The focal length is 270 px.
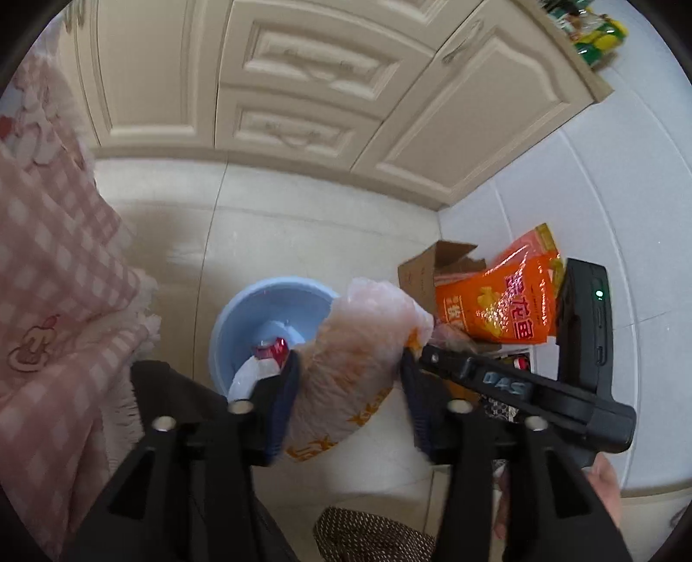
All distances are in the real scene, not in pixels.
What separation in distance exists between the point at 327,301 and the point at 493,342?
44.1 cm

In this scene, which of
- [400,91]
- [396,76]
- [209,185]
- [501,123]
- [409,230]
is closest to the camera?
[396,76]

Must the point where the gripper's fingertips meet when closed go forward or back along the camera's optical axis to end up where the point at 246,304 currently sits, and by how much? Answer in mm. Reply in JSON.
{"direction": "forward", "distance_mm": 269}

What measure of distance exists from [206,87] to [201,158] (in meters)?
0.268

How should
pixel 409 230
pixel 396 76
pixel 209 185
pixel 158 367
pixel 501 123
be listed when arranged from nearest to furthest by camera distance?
pixel 158 367
pixel 396 76
pixel 501 123
pixel 209 185
pixel 409 230

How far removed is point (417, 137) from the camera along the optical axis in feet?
1.989

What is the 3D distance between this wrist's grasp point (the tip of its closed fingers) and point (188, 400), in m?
0.116

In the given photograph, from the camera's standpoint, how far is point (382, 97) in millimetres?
483

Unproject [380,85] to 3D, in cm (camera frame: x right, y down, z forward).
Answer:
(6.9, -44.2, 45.2)

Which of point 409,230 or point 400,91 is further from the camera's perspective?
point 409,230

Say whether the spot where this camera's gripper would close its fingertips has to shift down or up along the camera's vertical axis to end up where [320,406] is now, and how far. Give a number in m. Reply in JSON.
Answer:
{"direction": "down", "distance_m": 0.025}

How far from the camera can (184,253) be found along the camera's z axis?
1.915 feet

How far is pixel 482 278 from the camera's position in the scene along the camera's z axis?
2.037 feet

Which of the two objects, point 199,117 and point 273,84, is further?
point 199,117

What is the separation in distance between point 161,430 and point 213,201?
72.5 cm

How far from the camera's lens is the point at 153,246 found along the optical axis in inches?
21.65

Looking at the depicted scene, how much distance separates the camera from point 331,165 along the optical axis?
0.724m

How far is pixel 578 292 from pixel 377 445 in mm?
690

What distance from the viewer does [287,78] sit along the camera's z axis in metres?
0.424

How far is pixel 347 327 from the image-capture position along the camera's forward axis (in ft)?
0.407

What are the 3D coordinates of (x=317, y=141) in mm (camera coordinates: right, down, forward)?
(-82, -390, 622)

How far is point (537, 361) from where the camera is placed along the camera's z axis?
1.784 ft

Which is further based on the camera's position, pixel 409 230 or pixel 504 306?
pixel 409 230

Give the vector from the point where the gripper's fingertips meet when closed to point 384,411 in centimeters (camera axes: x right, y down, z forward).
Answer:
(10.2, 30.8, 55.9)

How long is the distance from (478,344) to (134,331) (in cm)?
68.6

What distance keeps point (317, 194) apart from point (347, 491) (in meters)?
0.883

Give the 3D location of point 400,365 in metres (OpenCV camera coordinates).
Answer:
(0.025, 0.036, 0.123)
